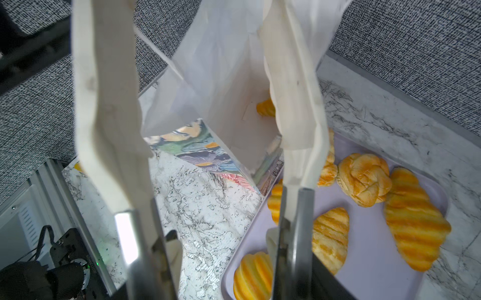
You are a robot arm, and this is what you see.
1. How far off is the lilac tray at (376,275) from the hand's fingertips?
35.0cm
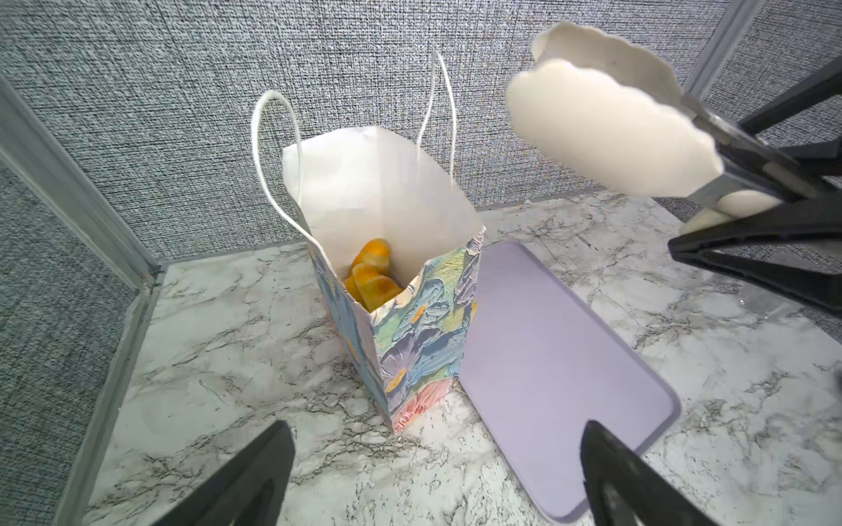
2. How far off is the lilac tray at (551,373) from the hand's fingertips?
39.7cm
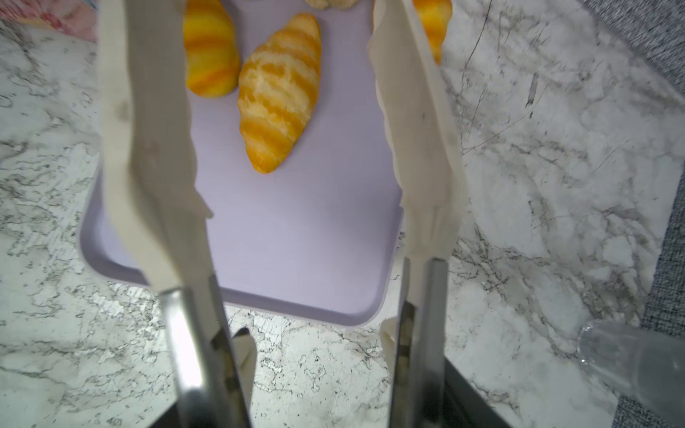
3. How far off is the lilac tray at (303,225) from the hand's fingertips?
14.7cm
